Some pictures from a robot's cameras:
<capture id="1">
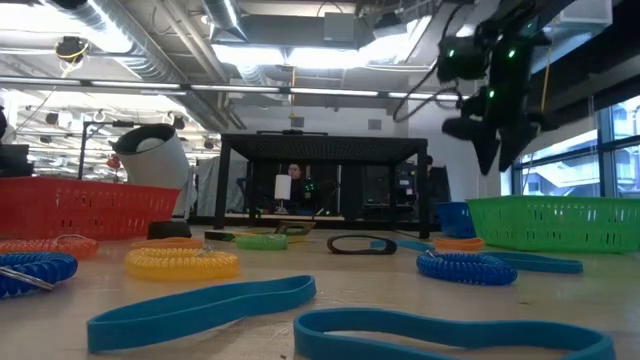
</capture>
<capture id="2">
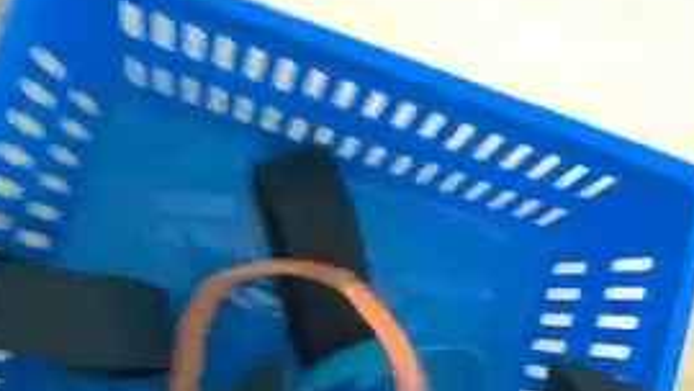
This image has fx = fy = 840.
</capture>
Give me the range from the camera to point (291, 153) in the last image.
21.6 cm
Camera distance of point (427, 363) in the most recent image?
21.9 cm
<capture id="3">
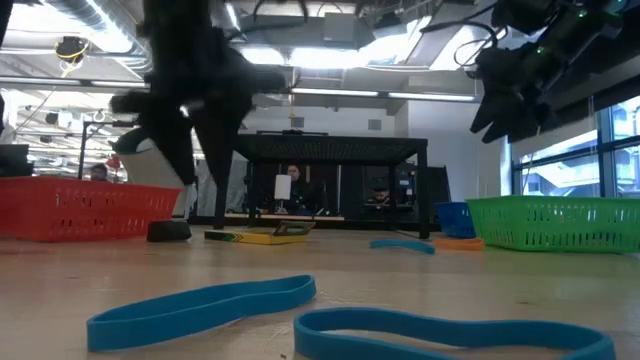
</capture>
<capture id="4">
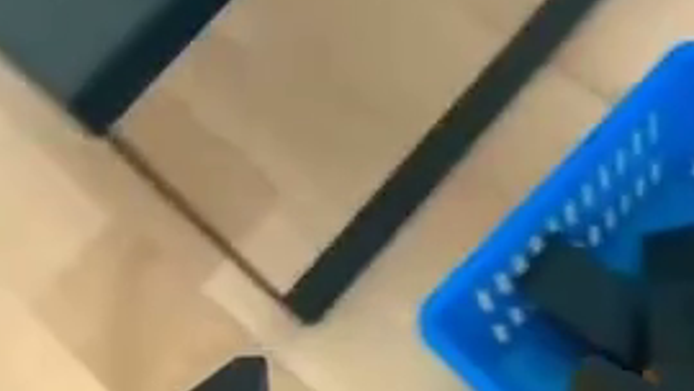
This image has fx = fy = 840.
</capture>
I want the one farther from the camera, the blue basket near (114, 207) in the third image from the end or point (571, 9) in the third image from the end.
point (571, 9) in the third image from the end
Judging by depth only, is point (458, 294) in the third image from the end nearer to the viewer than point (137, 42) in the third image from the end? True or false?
false
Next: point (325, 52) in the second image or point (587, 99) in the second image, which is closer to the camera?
point (325, 52) in the second image
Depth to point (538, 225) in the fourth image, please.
22.5 cm
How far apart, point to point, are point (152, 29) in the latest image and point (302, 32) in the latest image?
18.3 cm
